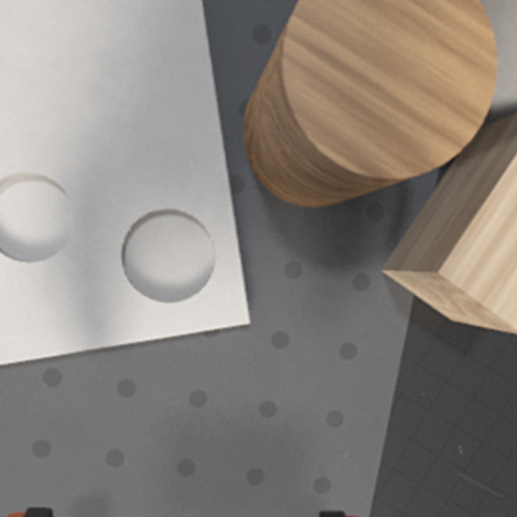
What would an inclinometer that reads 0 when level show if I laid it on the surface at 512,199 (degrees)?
roughly 0°
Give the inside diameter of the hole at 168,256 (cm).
roughly 3 centimeters
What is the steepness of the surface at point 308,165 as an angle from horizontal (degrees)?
roughly 90°
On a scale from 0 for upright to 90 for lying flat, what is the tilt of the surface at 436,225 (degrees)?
roughly 0°
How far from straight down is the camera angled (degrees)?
roughly 9°
